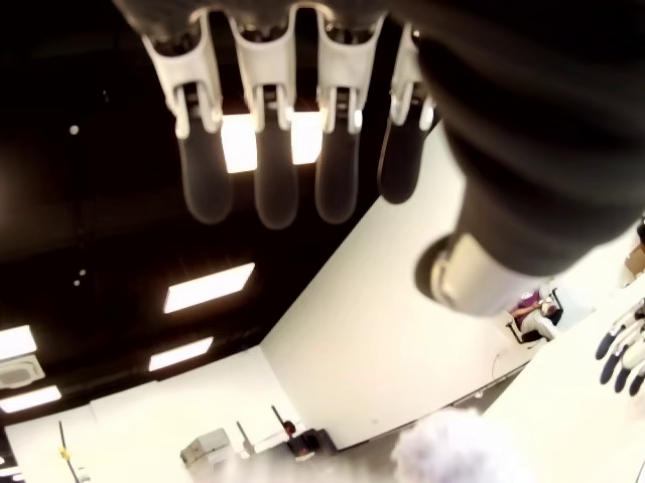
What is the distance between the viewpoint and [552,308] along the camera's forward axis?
9.134 feet

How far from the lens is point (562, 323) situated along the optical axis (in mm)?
2745

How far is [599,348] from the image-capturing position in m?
0.283

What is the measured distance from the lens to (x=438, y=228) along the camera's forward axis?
3517 mm

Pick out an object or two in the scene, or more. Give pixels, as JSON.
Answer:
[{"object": "doll", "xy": [445, 450]}]

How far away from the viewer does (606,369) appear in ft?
0.903

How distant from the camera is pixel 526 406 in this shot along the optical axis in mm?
559
